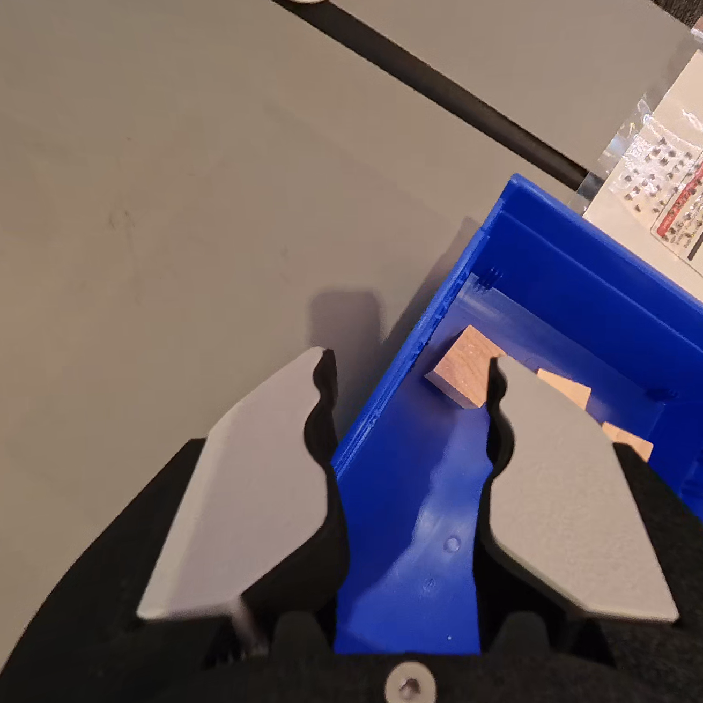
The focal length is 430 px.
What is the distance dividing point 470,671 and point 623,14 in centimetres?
48.2

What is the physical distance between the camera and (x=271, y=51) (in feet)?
1.119

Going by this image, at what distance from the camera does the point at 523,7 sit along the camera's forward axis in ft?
1.145

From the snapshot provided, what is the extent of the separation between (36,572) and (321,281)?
0.257m

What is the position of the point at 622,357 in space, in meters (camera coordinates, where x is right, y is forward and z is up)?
(0.194, 0.284, -0.004)

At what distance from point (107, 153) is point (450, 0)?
0.274 meters

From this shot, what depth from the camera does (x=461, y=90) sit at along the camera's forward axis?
1.110 feet

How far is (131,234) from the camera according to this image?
1.054 feet

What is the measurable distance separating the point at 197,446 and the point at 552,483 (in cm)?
7.1

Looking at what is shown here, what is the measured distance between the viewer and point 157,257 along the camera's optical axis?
319 mm

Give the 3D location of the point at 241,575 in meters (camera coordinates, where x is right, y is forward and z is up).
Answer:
(-0.016, 0.064, -0.034)

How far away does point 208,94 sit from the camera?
33.6 cm

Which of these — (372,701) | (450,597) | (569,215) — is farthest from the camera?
(450,597)

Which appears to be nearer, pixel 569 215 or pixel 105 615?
pixel 105 615

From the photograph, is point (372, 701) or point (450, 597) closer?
point (372, 701)

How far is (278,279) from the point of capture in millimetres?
317

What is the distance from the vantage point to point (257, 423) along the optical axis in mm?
98

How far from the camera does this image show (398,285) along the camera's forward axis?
317 mm

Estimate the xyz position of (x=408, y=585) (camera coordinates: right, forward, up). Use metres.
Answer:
(0.040, 0.282, -0.163)

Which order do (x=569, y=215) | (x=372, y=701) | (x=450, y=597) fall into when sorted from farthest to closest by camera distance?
1. (x=450, y=597)
2. (x=569, y=215)
3. (x=372, y=701)

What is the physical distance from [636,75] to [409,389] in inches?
12.46

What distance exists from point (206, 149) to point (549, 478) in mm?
329
